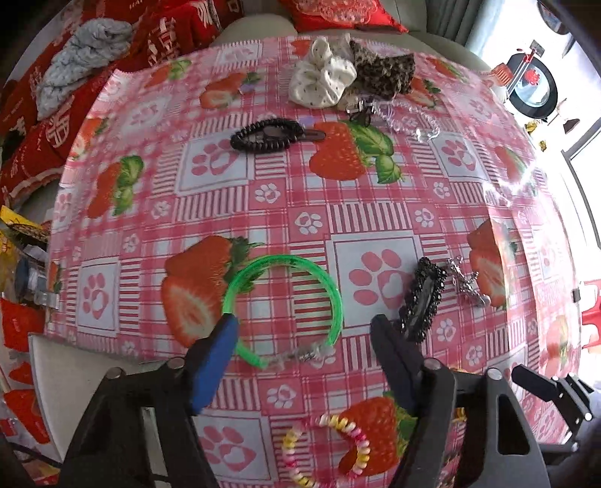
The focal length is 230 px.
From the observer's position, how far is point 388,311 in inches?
5.95

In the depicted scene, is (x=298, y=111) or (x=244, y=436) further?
(x=298, y=111)

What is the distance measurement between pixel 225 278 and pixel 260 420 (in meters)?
0.104

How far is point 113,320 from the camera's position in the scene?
144 millimetres

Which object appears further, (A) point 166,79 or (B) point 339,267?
(A) point 166,79

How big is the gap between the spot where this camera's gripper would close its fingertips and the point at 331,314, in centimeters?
2.8

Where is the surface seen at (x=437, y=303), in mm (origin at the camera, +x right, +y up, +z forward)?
(97, -33, 145)

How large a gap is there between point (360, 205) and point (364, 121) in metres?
0.102

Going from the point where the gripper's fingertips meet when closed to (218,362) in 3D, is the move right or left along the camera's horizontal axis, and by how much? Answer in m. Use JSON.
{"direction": "left", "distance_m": 0.035}

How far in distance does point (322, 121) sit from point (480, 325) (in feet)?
0.776

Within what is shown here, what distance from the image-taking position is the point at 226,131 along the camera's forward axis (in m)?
0.195

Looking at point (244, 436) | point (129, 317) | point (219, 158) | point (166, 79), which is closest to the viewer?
point (244, 436)

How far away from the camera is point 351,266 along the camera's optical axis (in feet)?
0.524

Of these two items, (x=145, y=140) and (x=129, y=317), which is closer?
(x=129, y=317)

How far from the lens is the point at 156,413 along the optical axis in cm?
4.7

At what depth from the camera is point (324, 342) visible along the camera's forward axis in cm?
14.5

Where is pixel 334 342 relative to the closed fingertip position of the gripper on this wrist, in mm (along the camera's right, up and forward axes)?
(21, -20, 11)

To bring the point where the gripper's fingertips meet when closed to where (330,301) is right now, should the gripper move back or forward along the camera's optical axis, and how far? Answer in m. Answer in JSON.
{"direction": "forward", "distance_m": 0.022}

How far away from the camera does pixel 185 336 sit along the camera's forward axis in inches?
5.68

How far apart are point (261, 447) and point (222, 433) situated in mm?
30

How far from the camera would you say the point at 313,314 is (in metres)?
0.150

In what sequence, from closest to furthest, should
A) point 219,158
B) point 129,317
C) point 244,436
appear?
point 244,436 → point 129,317 → point 219,158

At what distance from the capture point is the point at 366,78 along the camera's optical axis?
0.646ft

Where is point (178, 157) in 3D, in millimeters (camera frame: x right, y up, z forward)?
(-123, 98, 189)

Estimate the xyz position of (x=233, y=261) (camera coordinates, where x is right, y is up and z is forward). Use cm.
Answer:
(-5.0, -0.4, 15.9)

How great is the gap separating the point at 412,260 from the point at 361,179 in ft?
0.254

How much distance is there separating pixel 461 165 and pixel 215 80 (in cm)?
32.2
